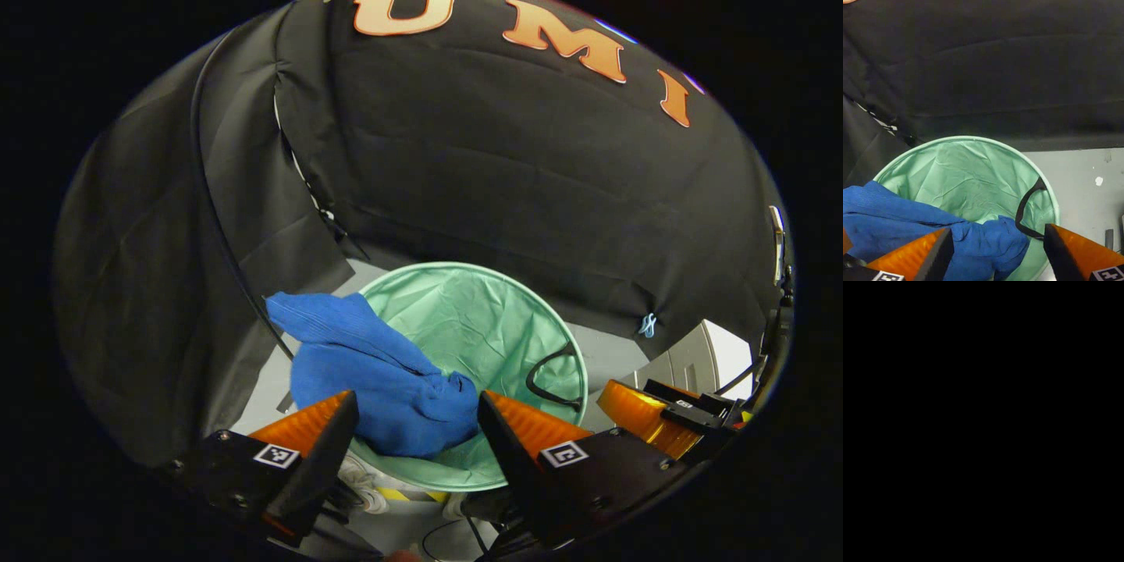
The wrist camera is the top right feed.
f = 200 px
Question: How far is the surface at (x=936, y=96) from where the picture was taken? Round it.
Answer: About 87 centimeters.

Question: Quick one: the hamper at (x=967, y=170) nearer the lens than the grey floor at (x=1111, y=188)? Answer yes or no.
Answer: Yes.

Question: distance from camera to the surface at (x=1025, y=37)? Round it.
Answer: About 59 centimeters.

Question: In terms of depth, which comes first from the camera: the surface at (x=863, y=90) or the surface at (x=956, y=182)?
Answer: The surface at (x=956, y=182).

Question: How do the surface at (x=888, y=94) and the surface at (x=1108, y=144) compare, which is closer to the camera?
Answer: The surface at (x=888, y=94).

Question: How far is the hamper at (x=967, y=170) from the surface at (x=1108, y=144)? Round it.
Answer: About 97 centimeters.

Question: How far away from the viewer does the surface at (x=935, y=25) sit? Round it.
Answer: About 56 centimeters.

